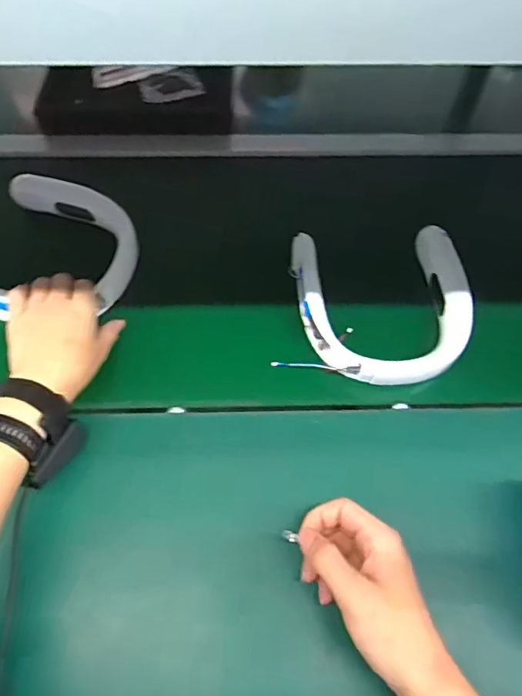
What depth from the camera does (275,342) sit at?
0.658 metres

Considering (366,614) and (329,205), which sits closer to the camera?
(366,614)

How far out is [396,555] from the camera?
40.4 cm

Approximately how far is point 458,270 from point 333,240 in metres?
0.310

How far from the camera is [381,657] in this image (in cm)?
37.7

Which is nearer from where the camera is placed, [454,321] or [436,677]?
[436,677]

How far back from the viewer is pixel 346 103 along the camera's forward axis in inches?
57.96

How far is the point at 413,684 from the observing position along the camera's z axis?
1.201 feet

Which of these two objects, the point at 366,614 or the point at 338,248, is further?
the point at 338,248

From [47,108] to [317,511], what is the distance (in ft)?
2.466

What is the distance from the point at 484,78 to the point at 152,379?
1.159 m

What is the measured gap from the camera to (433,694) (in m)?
0.360

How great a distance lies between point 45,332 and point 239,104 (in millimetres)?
1394

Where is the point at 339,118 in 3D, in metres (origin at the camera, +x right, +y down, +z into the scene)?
(0.250, -0.730, 1.516)

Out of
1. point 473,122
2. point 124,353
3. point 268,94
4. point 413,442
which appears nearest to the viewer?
point 124,353

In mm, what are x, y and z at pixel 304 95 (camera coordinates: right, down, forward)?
(140, -817, 1536)

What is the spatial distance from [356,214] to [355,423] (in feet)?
1.151

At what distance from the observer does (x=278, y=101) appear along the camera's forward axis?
5.179ft

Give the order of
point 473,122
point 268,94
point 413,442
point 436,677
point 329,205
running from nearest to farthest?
point 436,677 < point 413,442 < point 329,205 < point 473,122 < point 268,94

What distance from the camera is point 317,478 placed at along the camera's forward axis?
83.7 centimetres

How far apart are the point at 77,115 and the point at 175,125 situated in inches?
6.58

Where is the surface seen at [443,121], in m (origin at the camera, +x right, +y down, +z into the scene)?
(0.502, -0.629, 1.322)

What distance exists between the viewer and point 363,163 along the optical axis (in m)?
0.807
